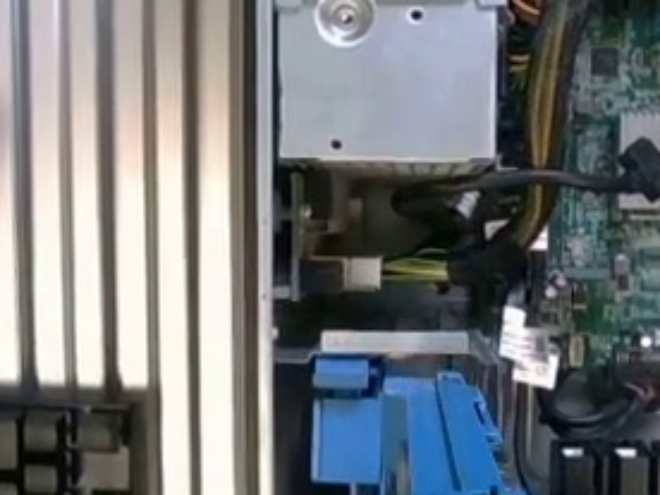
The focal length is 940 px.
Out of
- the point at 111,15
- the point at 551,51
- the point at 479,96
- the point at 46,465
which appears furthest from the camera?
the point at 111,15

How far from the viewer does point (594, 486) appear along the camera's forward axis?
34.4 cm

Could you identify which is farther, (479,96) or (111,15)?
(111,15)

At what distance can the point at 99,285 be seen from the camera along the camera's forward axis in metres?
0.456

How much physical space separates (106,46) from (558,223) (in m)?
0.224

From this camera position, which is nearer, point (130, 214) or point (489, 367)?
point (489, 367)

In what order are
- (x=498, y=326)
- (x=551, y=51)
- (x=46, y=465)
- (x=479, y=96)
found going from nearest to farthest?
(x=479, y=96) → (x=551, y=51) → (x=498, y=326) → (x=46, y=465)

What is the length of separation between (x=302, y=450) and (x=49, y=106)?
23.8 centimetres

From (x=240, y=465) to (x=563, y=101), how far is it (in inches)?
8.91

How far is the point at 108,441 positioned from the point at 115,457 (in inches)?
0.48

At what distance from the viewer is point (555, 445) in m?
0.360

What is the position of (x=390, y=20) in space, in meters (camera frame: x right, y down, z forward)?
(0.018, -0.064, 0.272)

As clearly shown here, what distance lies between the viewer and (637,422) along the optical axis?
420mm

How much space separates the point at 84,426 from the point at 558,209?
0.765ft

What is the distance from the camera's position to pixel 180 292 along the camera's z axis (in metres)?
0.448

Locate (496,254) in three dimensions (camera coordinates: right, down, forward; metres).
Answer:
(0.062, 0.003, 0.348)

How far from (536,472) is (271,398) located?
0.183 m

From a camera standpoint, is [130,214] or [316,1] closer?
[316,1]

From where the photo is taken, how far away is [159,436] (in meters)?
0.449

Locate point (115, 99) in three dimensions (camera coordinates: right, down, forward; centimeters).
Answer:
(-9.9, -6.9, 45.2)

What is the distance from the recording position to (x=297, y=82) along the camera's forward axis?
0.900ft

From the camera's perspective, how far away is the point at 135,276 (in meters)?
0.453

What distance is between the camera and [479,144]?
0.270m
